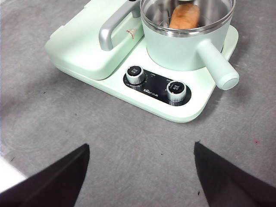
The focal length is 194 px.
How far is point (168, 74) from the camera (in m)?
0.37
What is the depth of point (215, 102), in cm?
38.6
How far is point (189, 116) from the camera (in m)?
0.32
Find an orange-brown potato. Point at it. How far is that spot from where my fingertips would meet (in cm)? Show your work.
Where the fingertips would meet: at (142, 149), depth ≈ 12.3 cm
Orange-brown potato: at (186, 16), depth ≈ 32.2 cm
Forward = object depth - fingertip depth = 32.2 - 12.3 = 19.9 cm
Right of the fingertips ≈ 7.2 cm
Down from the fingertips ≈ -17.2 cm
Total distance = √(forward² + right² + down²) = √(19.9² + 7.2² + (-17.2)²) = 27.3 cm
